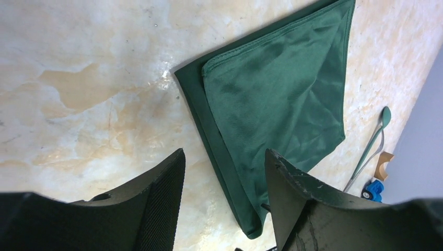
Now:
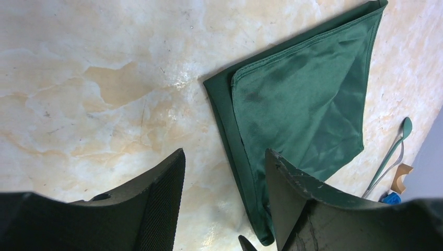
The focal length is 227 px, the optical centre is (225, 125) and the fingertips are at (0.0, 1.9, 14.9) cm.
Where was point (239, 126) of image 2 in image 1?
[215, 118]
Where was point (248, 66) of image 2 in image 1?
[220, 55]
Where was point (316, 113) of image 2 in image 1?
[295, 102]
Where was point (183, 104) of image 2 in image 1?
[153, 105]
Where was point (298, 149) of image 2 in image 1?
[280, 140]
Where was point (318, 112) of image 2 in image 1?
[298, 101]
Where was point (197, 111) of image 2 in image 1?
[168, 112]
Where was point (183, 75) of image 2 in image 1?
[150, 75]
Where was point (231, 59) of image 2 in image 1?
[201, 55]
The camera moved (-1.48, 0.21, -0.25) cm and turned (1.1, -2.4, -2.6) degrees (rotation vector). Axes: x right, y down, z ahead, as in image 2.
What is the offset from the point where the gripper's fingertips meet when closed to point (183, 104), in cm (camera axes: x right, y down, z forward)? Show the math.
In image 1: (153, 105)
Lens distortion: small
With the camera's turn undone = (153, 105) rotated by (-1.1, 2.4, 2.6) degrees = (164, 107)
Shift in x = 164 - 183 = -19 px
Pixels from centre = 164 - 225 = -61 px
Depth = (focal length × move right - pixels from centre × move ahead) / shift = (227 × (-1.48) - (-61) × (-0.25)) / (-19) = (-335.96 - 15.25) / (-19) = -351.21 / (-19) = 18.5 cm
Right of the camera = (x - centre x) × depth / focal length = (183 - 225) × 18.5 / 227 = -3.4 cm
Down from the camera = (y - centre y) × depth / focal length = (104 - 125) × 18.5 / 227 = -1.7 cm
From the fingertips = (right, down, depth) - fingertips = (-3.4, -1.7, 18.5) - (0.0, 1.9, 14.9) = (-3.4, -3.6, 3.6) cm
Between the fingers? no
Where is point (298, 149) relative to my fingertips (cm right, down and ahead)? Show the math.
In image 1: (280, 140)
Lens distortion: small
With the camera's turn undone = (280, 140) rotated by (-1.1, 2.4, 2.6) degrees = (289, 147)
Shift in x = 289 - 298 = -9 px, too small to triangulate
Depth by eye ≈ 28.1 cm
Right of the camera = (x - centre x) × depth / focal length = (298 - 225) × 28.1 / 227 = 9.0 cm
Down from the camera = (y - centre y) × depth / focal length = (149 - 125) × 28.1 / 227 = 3.0 cm
From the fingertips = (right, down, depth) - fingertips = (9.0, 3.0, 28.1) - (0.0, 1.9, 14.9) = (9.0, 1.1, 13.2) cm
Between the fingers? no
